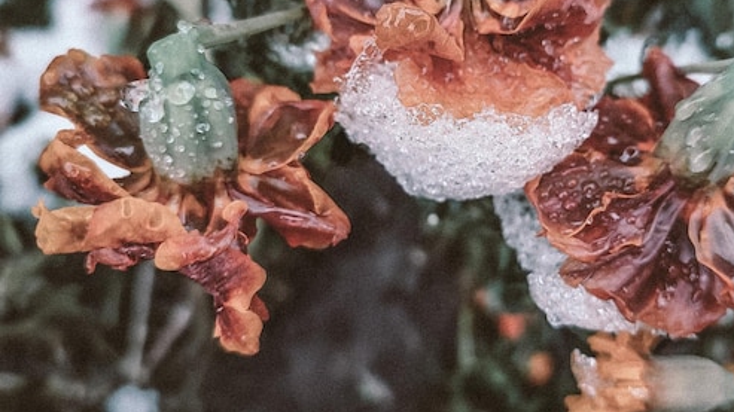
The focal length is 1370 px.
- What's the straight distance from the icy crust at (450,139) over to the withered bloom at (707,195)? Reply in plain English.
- Around 3.2 cm.
